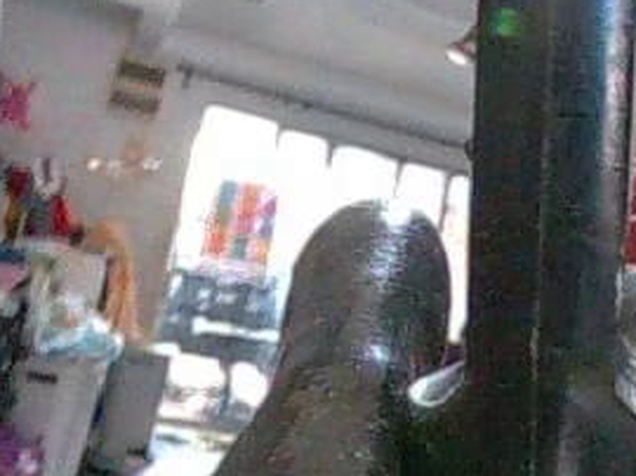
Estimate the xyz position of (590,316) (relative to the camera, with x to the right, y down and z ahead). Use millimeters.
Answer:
(19, 5, 64)

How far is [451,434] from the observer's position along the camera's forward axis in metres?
0.066

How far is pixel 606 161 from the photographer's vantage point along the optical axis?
0.211 ft

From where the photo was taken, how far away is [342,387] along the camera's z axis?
0.223ft

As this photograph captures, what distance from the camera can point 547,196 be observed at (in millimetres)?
64

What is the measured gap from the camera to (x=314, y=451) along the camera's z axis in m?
0.061

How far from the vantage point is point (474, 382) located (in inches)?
2.59

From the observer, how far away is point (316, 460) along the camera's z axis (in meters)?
0.061

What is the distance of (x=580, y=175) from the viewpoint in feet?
0.209

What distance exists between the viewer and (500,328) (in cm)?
6.5
